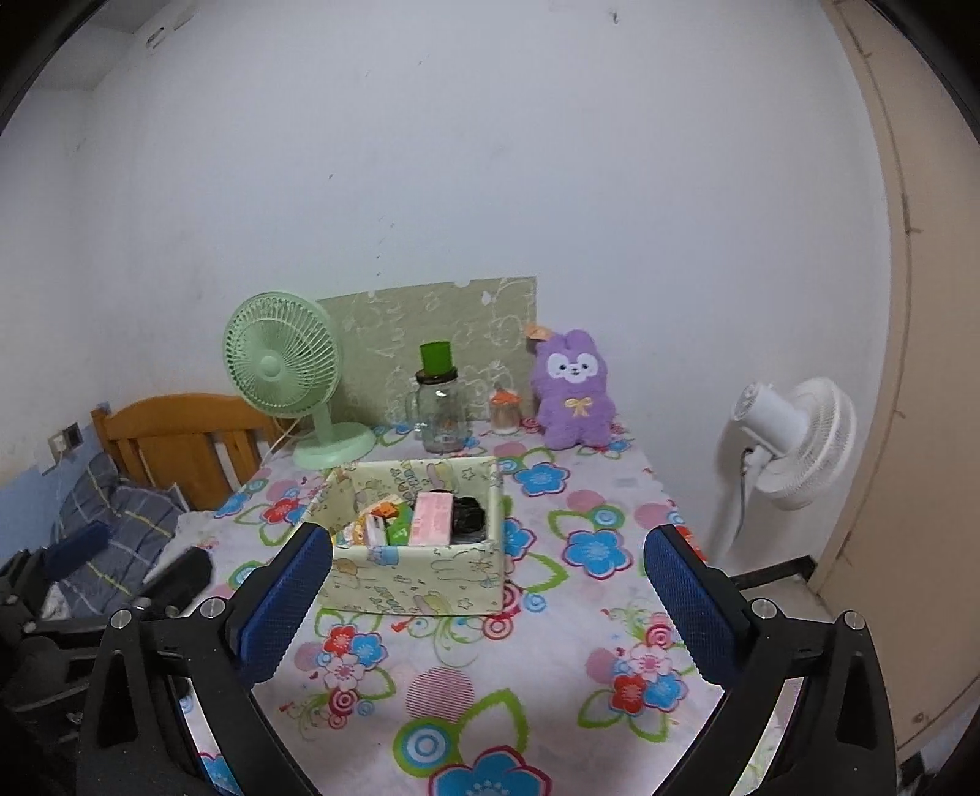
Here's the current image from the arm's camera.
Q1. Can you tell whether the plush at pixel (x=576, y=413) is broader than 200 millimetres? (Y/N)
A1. N

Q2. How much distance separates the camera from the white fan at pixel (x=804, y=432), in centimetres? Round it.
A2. 54

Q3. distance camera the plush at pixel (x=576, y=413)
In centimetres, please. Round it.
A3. 61

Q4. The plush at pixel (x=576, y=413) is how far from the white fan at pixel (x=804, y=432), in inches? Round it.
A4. 19

